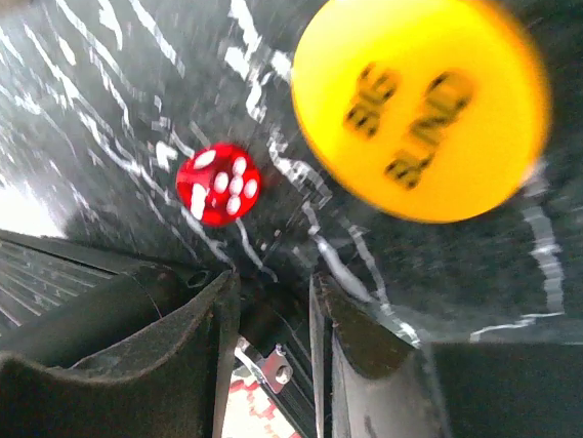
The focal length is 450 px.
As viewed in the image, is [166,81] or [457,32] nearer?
[457,32]

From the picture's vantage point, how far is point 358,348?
0.079 m

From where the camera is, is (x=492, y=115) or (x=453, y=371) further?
(x=492, y=115)

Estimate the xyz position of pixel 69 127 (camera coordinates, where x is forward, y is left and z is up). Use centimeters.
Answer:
(20.0, 10.0, 4.1)

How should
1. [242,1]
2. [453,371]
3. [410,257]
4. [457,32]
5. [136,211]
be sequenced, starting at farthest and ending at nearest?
[136,211] > [410,257] > [242,1] > [457,32] > [453,371]

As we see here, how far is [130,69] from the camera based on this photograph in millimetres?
137

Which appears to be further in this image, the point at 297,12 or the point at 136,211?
the point at 136,211

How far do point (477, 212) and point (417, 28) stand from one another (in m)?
0.037

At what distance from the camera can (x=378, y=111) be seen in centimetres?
8.5

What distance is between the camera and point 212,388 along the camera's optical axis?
113 mm

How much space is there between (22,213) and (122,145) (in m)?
0.301

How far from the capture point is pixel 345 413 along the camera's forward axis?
0.240ft

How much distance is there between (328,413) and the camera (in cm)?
10.1

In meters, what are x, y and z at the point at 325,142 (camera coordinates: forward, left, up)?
(0.100, -0.008, 0.017)

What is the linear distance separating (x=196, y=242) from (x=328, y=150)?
0.111 meters

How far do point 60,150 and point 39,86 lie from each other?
44mm

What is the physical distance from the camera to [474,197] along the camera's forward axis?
0.278 feet

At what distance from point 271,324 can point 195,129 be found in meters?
0.073

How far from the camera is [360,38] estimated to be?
78 mm

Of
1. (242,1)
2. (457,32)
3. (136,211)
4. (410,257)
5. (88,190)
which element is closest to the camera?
(457,32)

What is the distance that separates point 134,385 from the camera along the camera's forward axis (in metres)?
0.058

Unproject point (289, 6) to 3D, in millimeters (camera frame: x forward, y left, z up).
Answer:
(87, 0, 41)

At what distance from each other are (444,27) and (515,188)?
3.1 cm
